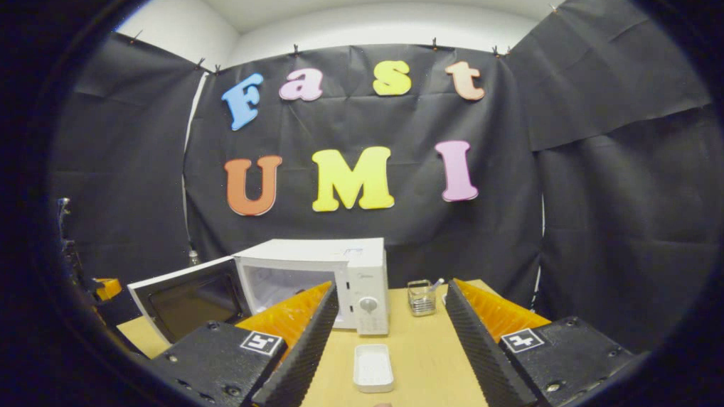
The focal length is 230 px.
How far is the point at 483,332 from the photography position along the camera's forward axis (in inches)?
3.01

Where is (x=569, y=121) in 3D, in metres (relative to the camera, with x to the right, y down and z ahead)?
(0.800, -0.357, 0.545)

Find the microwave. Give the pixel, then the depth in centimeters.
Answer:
[351,268], 48.9 centimeters

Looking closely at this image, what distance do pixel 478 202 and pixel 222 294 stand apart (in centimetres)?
101.3

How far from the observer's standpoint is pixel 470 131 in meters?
0.89

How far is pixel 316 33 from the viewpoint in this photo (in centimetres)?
106.4

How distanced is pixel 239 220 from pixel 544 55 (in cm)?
167.8

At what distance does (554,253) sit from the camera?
2.315ft

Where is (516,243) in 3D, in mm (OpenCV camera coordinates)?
(695, 216, 846)

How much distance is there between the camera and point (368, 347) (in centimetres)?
43.5

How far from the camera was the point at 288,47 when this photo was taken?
1.04m

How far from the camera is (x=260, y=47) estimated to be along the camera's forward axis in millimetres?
1009

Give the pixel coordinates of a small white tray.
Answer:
(373, 367)

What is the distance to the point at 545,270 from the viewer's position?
0.75m

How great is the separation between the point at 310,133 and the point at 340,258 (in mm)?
708

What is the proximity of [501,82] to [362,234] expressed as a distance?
1135 millimetres

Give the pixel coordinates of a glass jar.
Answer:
[420, 296]

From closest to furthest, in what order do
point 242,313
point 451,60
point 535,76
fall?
point 242,313 → point 535,76 → point 451,60

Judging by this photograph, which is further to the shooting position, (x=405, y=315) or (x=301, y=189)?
(x=301, y=189)

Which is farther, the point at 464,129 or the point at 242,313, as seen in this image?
the point at 464,129
